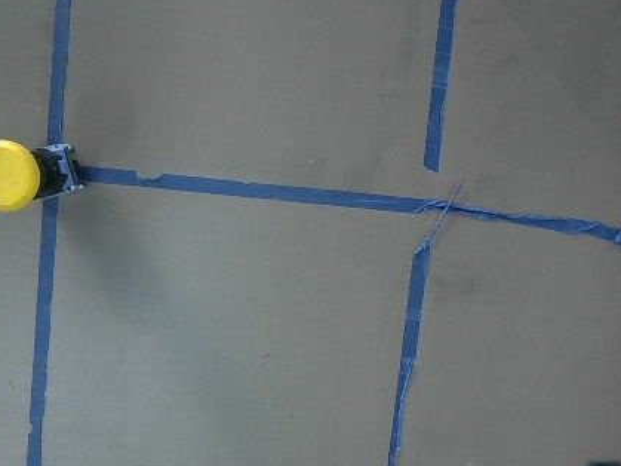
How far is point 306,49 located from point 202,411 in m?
0.247

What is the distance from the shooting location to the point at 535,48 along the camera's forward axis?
430 mm

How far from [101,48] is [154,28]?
0.119 ft

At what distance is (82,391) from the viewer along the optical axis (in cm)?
46.3

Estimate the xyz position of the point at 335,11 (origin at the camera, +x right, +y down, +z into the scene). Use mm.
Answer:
(16, -139, 431)

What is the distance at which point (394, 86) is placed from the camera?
0.435 metres

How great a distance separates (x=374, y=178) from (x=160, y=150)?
0.454 feet

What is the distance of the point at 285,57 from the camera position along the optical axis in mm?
435

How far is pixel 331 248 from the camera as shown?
17.62 inches

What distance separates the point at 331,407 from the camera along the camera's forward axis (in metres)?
0.459

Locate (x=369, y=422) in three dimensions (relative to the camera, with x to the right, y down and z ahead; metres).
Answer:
(0.040, 0.126, 0.459)

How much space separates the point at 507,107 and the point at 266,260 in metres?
0.183

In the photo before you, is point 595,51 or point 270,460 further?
point 270,460

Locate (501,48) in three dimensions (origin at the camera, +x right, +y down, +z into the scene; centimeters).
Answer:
(12.0, -11.6, 43.1)

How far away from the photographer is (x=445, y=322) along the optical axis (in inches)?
17.75

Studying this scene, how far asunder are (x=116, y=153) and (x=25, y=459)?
21.7 centimetres

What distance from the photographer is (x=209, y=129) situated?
442 millimetres

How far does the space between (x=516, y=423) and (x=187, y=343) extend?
0.739 ft

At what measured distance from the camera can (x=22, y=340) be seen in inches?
18.12
